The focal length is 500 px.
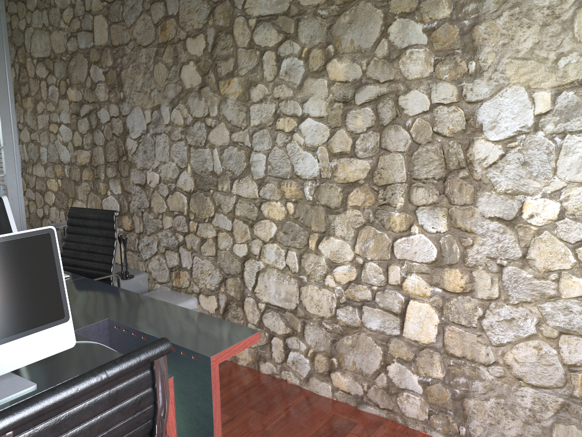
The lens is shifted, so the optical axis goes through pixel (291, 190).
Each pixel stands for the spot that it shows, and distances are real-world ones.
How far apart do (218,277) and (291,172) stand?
0.94 metres

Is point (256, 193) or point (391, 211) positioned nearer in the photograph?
point (391, 211)

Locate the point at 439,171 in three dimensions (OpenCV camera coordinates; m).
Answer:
(0.68, -0.09, 2.29)

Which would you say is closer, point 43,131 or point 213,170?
point 213,170

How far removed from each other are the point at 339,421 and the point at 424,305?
2.56 feet

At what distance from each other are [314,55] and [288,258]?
3.70ft

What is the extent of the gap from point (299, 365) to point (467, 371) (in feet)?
3.26

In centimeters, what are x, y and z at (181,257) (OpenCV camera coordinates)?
(-75, 46, 347)

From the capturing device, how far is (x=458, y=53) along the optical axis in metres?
2.16

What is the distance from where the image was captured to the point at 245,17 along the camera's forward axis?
286 cm

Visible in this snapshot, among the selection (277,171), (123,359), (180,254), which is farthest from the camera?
(180,254)

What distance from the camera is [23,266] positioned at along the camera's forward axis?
5.27 ft

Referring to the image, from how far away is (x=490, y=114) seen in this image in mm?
2121

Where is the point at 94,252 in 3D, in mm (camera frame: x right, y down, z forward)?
(-1224, 390, 3138)

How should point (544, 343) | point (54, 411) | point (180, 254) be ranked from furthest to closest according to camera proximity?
point (180, 254) → point (544, 343) → point (54, 411)

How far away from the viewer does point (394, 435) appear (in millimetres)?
2486

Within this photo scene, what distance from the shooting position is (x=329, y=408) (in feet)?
8.95

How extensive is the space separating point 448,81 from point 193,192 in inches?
71.0

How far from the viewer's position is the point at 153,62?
11.2 ft

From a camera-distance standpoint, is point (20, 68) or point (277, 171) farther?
point (20, 68)

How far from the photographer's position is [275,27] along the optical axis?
2.75 m

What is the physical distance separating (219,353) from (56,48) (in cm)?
334

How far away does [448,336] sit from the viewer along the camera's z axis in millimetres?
2362
